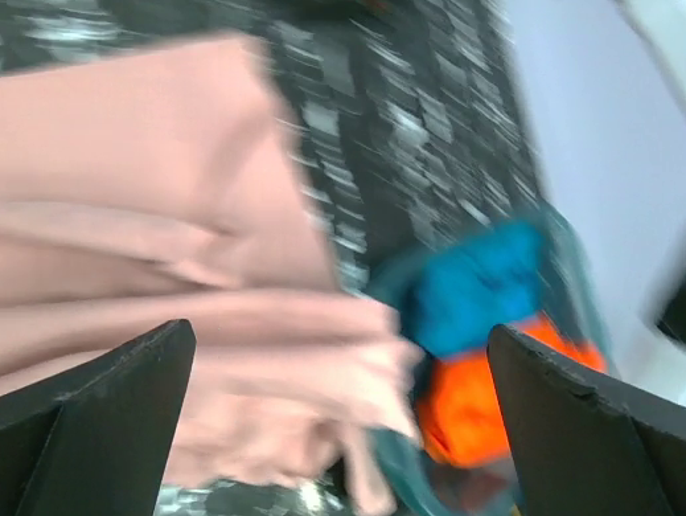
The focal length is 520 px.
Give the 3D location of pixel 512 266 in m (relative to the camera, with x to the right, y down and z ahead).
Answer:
(0.183, 0.009, 0.556)

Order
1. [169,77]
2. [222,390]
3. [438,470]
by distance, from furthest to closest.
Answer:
[438,470], [169,77], [222,390]

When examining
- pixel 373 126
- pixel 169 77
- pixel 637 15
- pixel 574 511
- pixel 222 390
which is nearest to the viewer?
pixel 574 511

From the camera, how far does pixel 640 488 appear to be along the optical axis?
7.5 centimetres

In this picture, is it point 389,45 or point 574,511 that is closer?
point 574,511

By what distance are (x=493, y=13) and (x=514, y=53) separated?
2.56 inches

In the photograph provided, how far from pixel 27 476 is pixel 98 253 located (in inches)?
12.68

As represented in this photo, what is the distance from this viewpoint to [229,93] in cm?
45.8

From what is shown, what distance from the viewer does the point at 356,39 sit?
0.572 metres

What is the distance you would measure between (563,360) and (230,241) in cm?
35.0

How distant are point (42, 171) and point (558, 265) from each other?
0.558 meters

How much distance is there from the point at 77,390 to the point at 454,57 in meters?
0.679

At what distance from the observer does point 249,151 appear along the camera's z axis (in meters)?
0.459

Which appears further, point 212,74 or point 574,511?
point 212,74

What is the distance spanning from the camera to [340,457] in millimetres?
466

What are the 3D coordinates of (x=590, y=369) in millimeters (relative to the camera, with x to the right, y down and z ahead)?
(53, 24, 109)

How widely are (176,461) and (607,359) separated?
53.3 cm

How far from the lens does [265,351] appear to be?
0.362 metres

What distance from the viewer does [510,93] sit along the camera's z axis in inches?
29.37

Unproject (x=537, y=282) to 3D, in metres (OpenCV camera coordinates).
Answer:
(0.231, 0.029, 0.608)

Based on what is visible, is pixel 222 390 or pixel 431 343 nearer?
pixel 222 390

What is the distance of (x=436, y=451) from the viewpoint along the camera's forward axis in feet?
1.679

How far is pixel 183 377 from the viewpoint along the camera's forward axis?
14.5 cm
